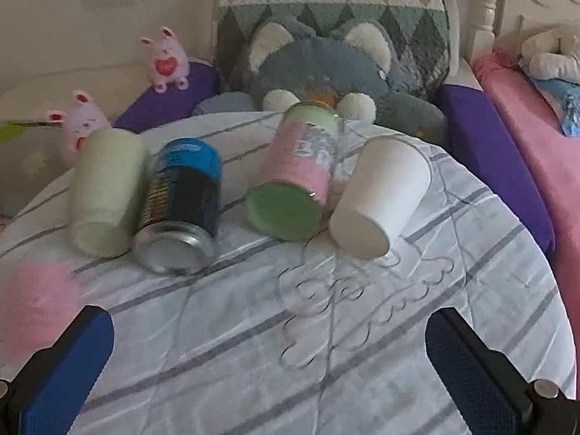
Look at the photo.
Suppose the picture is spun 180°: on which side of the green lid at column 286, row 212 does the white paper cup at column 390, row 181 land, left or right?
Left
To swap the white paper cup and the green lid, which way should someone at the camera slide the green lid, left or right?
Right
